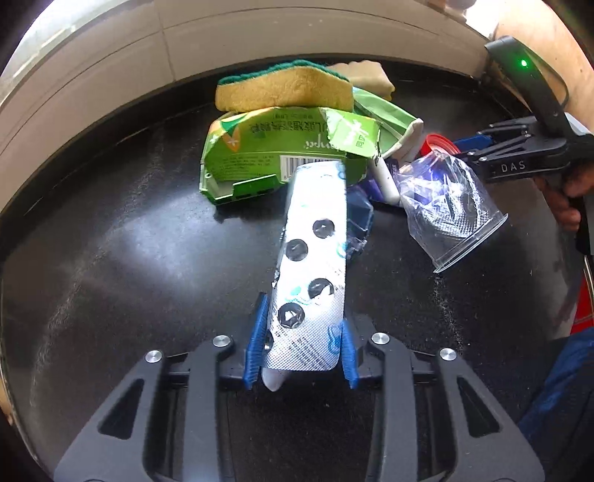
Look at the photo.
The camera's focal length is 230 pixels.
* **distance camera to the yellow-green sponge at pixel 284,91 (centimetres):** 10.8
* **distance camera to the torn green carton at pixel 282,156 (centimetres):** 13.6
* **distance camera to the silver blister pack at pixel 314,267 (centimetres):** 10.4
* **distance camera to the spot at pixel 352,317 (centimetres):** 9.7
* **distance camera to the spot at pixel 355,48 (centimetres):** 23.7
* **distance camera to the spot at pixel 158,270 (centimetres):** 13.8
